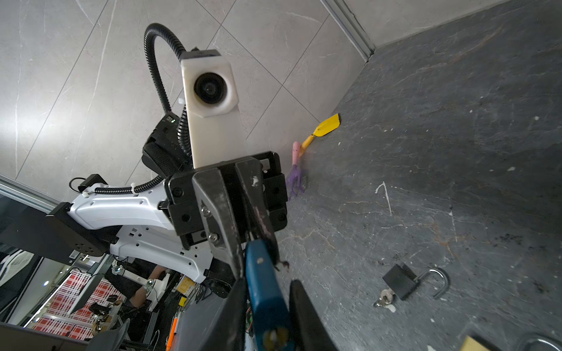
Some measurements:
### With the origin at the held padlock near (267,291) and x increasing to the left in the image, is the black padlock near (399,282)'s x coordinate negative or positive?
negative

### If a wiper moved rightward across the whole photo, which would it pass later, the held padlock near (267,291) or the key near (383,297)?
the key

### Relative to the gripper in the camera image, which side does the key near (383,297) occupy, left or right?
right

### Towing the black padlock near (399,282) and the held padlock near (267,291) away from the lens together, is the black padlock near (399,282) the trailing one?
no

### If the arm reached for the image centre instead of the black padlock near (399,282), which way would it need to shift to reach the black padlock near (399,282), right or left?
right

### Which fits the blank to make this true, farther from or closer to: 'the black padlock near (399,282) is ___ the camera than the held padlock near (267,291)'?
farther from

